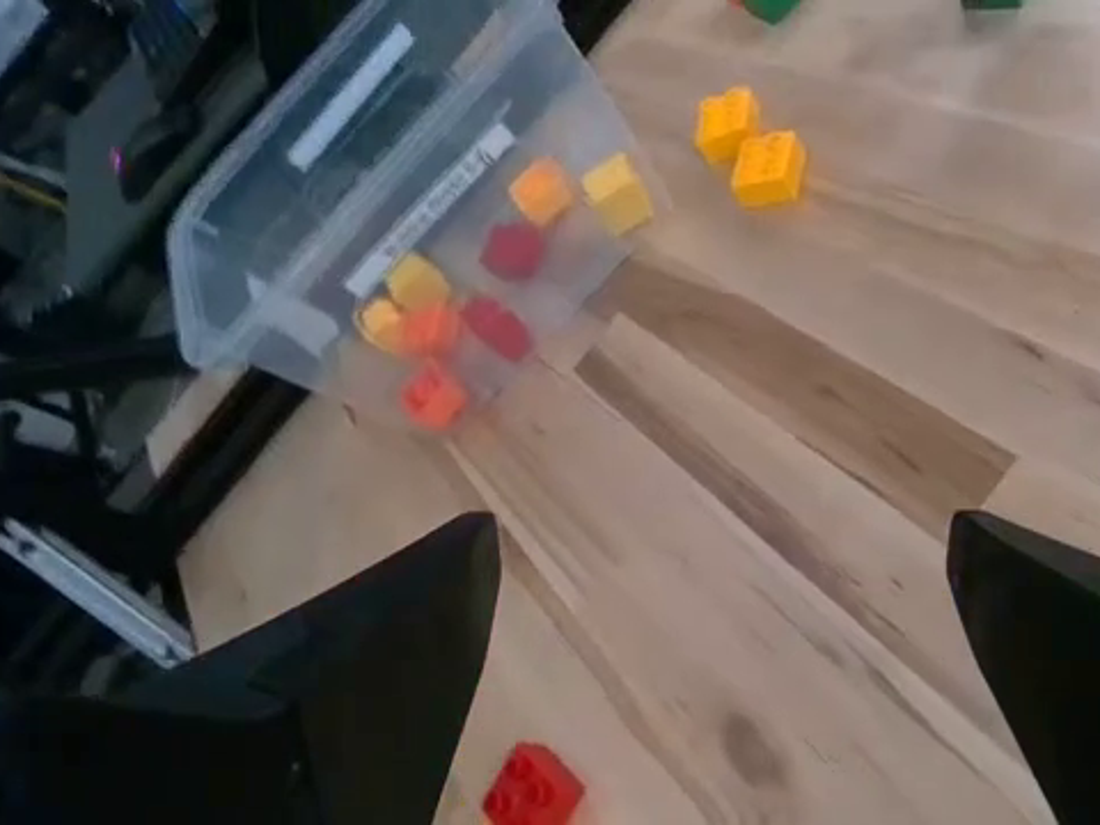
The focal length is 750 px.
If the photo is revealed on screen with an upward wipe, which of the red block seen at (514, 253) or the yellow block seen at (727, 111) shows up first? the red block
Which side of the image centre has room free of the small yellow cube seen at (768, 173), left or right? left
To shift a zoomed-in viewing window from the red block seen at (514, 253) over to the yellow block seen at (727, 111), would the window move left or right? right
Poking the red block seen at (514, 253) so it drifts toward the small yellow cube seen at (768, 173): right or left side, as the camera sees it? left
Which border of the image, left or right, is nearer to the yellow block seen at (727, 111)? right
